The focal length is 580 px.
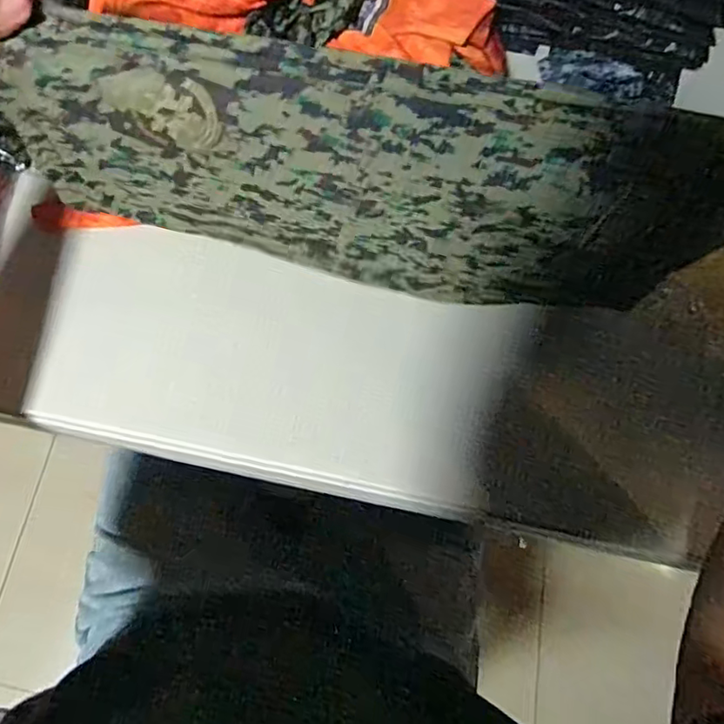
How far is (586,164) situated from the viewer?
0.360 m

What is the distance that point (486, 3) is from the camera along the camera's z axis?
1.594 ft

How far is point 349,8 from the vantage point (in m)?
0.465

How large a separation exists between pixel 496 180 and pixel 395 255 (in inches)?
4.02

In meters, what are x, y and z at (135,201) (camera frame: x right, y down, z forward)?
(-0.180, -0.128, 0.432)

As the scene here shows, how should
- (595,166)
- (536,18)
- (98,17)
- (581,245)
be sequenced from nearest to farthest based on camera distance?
(98,17)
(595,166)
(581,245)
(536,18)

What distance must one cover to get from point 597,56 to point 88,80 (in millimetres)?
490

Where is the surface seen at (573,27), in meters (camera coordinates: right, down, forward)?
(0.202, -0.325, 0.557)

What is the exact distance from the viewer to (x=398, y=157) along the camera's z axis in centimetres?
36.0

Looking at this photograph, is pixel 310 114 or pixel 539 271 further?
pixel 539 271

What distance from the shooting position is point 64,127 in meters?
0.352

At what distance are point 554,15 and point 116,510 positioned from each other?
2.180ft

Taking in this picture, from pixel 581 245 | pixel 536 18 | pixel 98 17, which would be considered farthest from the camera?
pixel 536 18

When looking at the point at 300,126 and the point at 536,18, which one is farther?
the point at 536,18

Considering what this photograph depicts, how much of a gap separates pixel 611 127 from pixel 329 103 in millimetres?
165

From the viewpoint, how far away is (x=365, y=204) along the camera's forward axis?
1.299 ft

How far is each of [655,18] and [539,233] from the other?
30.6cm

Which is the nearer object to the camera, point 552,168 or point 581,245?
point 552,168

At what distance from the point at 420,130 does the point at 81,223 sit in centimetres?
32.1

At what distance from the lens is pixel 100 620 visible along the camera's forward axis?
576 millimetres

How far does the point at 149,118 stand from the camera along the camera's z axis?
341 mm

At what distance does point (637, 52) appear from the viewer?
1.885 ft

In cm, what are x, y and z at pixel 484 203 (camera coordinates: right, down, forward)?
(7.9, -10.6, 38.5)
